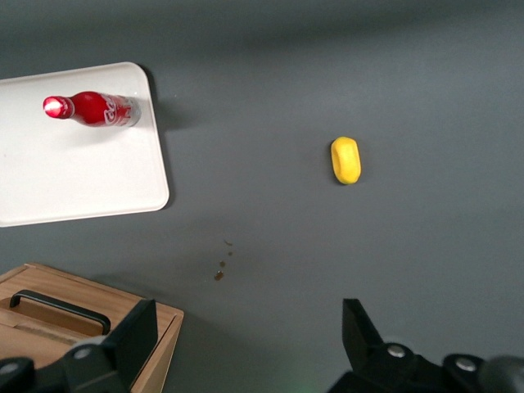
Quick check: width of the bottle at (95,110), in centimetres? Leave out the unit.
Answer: 4.8
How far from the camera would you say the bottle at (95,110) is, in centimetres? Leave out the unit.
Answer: 43.7
